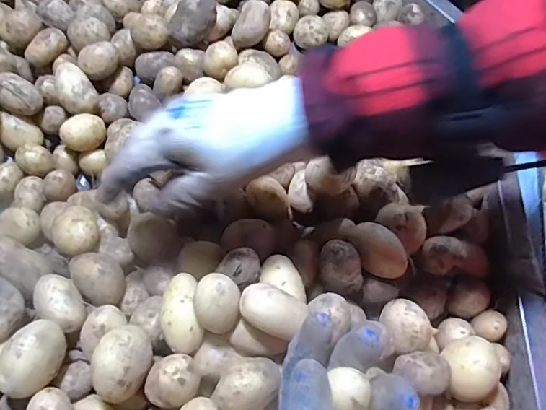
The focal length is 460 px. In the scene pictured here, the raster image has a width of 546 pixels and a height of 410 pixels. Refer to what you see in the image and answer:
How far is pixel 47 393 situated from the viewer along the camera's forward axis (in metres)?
0.35

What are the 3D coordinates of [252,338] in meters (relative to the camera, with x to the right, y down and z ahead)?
(-0.016, 0.106, 0.366)

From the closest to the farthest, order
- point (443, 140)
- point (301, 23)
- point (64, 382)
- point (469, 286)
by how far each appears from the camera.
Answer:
point (443, 140)
point (64, 382)
point (469, 286)
point (301, 23)

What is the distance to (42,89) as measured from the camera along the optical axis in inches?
20.60

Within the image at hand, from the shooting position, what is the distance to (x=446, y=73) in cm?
27.6

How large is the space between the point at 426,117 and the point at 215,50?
29.9 centimetres

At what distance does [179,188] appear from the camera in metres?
0.33

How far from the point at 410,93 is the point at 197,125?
0.14m

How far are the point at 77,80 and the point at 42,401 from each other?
1.091 ft

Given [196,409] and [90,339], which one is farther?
[90,339]

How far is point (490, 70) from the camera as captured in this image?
27.3 cm

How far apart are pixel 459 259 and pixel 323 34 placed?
0.34 metres

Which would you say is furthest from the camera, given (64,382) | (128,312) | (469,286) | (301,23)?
(301,23)

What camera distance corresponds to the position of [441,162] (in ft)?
1.06

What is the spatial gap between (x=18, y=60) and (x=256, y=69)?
0.30 metres

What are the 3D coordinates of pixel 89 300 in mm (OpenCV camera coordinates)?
(-169, 88, 417)

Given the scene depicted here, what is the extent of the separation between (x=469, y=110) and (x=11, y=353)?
0.37 metres

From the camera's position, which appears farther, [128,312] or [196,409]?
[128,312]

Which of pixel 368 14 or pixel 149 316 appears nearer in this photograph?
pixel 149 316

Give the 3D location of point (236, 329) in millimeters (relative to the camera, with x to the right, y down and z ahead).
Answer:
(-30, 99, 367)

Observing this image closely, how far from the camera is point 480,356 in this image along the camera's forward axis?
0.39 metres

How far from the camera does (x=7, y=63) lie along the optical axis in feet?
1.68

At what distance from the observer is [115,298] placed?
410mm
